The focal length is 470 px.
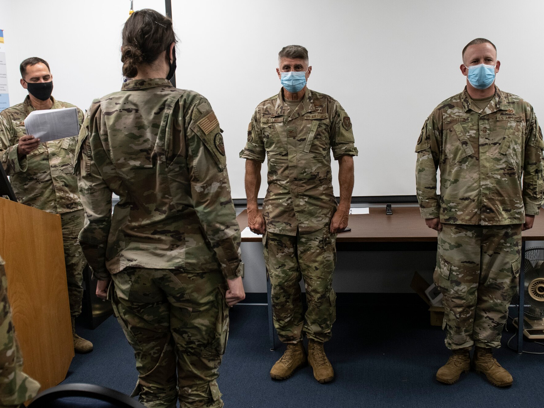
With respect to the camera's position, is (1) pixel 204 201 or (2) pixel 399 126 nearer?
(1) pixel 204 201

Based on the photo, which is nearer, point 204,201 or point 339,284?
point 204,201

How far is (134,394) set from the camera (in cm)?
177

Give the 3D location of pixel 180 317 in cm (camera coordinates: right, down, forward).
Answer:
(-31, 38, 158)

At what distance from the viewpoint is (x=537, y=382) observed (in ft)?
7.89

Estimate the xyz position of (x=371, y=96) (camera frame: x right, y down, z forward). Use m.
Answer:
(0.70, -0.76, 3.33)

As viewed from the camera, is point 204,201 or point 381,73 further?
point 381,73

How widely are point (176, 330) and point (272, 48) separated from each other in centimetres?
240

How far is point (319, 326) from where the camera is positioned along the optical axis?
8.56 feet

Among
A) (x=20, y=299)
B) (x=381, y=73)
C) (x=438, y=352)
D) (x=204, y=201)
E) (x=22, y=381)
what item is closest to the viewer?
(x=22, y=381)

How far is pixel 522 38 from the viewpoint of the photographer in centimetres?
309

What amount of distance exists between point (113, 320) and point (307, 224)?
1903mm

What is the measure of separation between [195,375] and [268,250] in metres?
1.05

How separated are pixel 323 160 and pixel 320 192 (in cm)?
17

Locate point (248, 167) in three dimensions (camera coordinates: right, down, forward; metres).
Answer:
(-0.13, -0.20, 2.63)

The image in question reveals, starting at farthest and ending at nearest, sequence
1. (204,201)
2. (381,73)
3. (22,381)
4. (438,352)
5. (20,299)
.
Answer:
(381,73) > (438,352) > (20,299) > (204,201) > (22,381)

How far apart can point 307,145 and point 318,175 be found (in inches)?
6.6

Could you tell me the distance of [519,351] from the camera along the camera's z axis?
271 cm

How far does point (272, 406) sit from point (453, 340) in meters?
1.01

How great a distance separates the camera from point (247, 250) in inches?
144

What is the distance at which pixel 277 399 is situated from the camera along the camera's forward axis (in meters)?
2.38

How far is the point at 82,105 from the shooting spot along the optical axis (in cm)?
379

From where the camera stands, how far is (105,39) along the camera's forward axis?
367 cm
